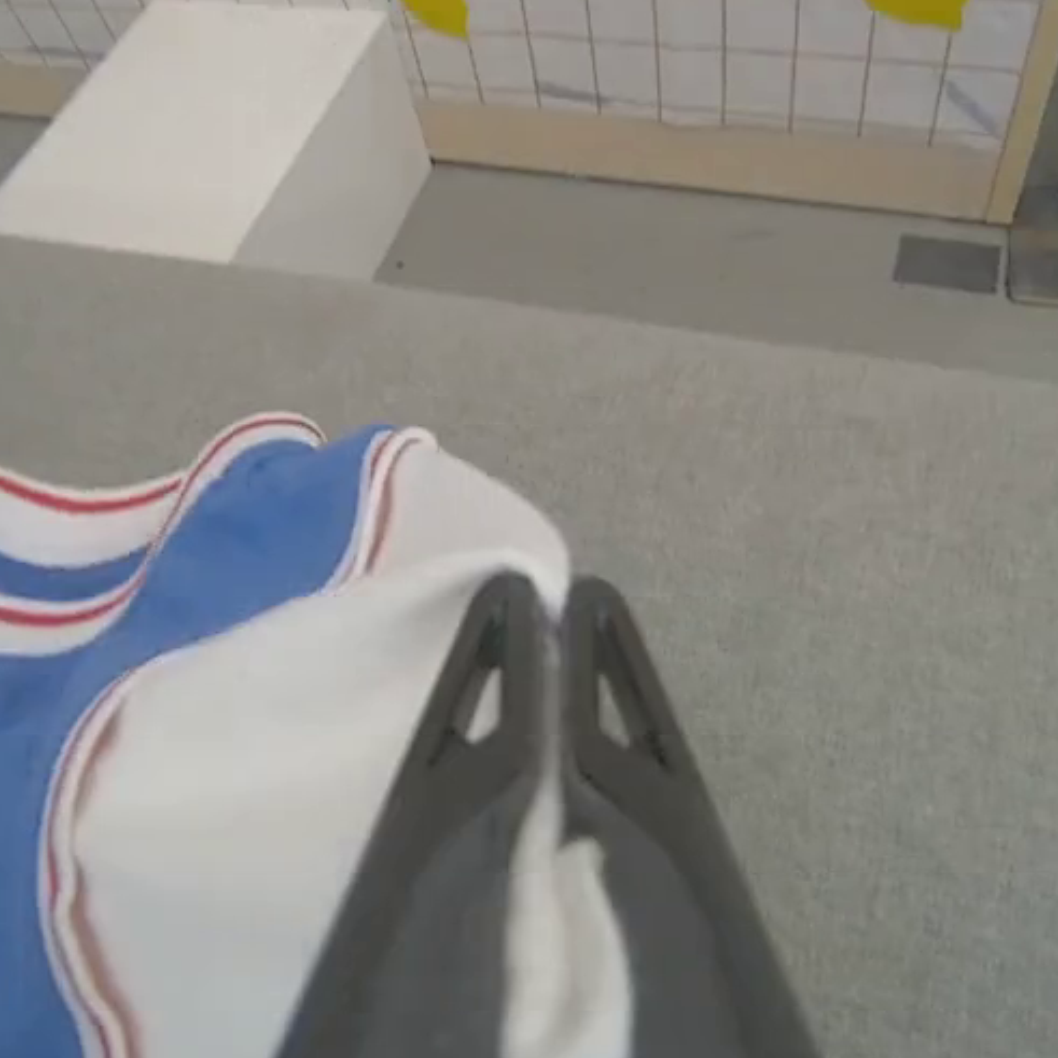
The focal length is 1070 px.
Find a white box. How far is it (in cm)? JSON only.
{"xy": [225, 151], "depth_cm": 75.6}
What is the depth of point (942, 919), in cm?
21.4
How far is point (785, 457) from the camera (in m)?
0.291
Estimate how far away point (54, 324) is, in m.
0.364
